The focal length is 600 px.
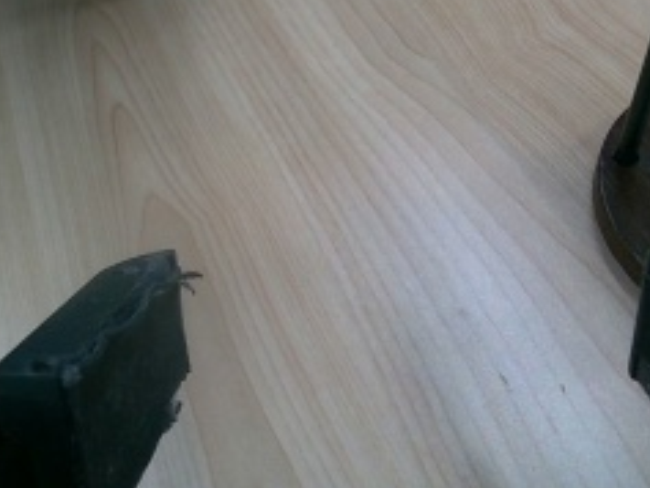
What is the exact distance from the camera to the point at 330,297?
0.668 ft

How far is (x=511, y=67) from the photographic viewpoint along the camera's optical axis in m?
0.25

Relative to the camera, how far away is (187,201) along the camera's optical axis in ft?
0.78

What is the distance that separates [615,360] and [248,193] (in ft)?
0.47

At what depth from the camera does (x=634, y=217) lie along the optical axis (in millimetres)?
187

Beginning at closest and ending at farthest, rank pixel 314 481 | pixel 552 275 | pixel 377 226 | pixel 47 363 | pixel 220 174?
pixel 47 363 → pixel 314 481 → pixel 552 275 → pixel 377 226 → pixel 220 174

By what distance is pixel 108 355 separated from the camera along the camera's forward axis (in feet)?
0.23

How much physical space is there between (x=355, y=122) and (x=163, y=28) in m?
0.12

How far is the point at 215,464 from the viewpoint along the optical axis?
0.591 ft

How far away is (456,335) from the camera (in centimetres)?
18.8

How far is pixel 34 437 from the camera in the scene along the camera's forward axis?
6.5 cm

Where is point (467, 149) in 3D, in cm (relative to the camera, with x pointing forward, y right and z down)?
(22.7, 5.5, -3.6)

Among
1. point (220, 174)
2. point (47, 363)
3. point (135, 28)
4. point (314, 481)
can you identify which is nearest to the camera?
point (47, 363)

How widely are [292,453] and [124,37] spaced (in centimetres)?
22.3

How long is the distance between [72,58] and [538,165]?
0.739 ft

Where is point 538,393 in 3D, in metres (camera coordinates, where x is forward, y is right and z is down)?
(0.174, 0.064, 0.045)

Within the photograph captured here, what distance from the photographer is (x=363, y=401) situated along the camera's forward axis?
7.18 inches

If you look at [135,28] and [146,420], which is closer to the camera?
[146,420]

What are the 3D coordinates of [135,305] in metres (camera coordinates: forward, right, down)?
(0.078, -0.024, 0.008)

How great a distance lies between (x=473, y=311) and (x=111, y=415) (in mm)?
140

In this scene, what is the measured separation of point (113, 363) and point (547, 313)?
0.491ft

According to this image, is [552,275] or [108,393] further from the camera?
[552,275]

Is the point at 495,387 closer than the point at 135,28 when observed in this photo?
Yes
